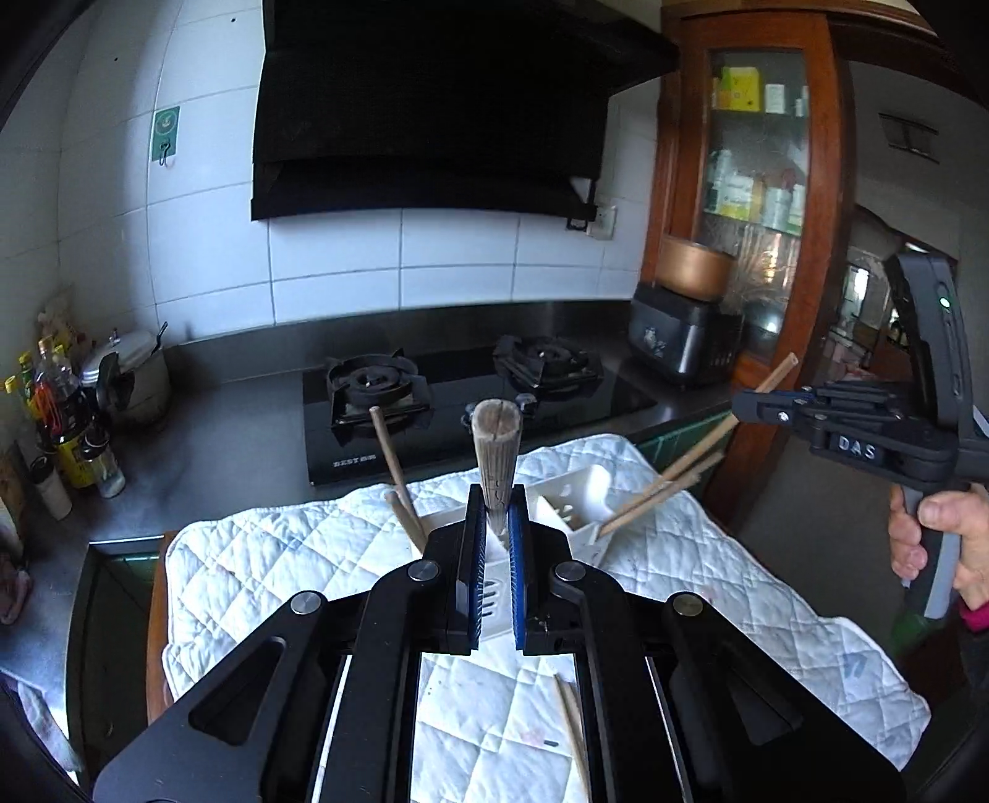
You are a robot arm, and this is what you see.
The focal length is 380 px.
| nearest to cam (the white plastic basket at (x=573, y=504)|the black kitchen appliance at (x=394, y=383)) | The white plastic basket |
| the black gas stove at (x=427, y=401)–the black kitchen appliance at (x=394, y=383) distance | 7.7 centimeters |
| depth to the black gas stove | 74.3 centimeters |
